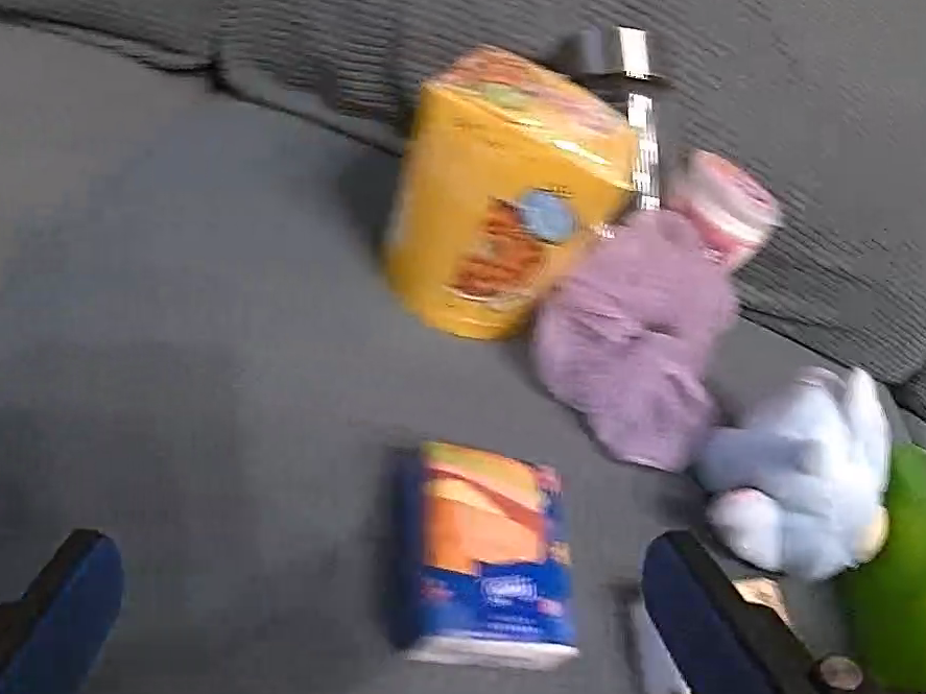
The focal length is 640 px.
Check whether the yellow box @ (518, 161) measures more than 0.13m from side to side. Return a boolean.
False
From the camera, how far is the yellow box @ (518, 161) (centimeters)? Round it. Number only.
24
